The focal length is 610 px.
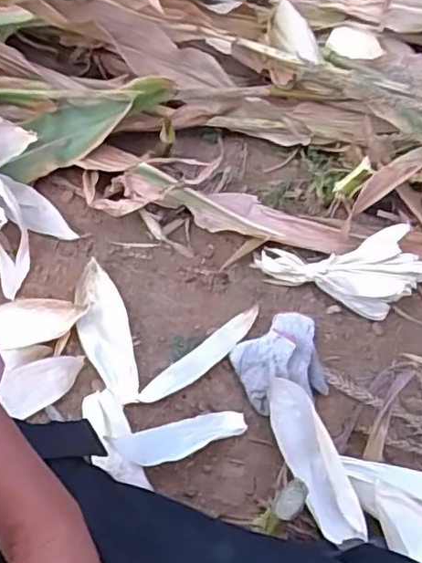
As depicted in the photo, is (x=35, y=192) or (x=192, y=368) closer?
(x=192, y=368)

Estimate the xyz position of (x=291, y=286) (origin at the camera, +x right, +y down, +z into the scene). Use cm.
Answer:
(13.3, 0.9, 100.6)

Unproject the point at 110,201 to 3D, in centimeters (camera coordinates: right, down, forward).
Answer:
(-16.7, -13.3, 101.3)

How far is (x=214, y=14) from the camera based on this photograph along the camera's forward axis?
3.502 feet

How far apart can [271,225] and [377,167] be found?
0.674ft

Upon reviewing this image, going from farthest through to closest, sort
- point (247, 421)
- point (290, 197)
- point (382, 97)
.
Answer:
1. point (290, 197)
2. point (382, 97)
3. point (247, 421)

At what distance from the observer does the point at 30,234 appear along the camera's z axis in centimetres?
103.0

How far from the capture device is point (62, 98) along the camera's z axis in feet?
3.514

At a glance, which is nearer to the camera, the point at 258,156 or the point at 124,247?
the point at 124,247

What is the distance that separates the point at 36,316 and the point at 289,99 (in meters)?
0.612

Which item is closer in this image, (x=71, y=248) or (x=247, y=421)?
(x=247, y=421)

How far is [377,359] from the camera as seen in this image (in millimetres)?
924

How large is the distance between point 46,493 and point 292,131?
3.100 ft

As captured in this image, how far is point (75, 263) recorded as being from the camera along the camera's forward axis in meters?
1.005

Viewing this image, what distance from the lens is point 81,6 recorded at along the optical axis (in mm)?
1039

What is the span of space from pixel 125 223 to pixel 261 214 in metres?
0.236

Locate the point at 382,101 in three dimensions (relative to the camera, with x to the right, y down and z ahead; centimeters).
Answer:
(27.0, -28.3, 97.2)

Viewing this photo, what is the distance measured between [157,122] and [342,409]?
23.73 inches

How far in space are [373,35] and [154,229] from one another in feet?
1.816

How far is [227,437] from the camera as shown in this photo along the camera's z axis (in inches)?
33.03

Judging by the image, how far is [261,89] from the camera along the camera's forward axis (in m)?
1.126

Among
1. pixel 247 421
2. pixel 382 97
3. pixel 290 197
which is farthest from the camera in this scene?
pixel 290 197

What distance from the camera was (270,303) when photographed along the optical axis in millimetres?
983
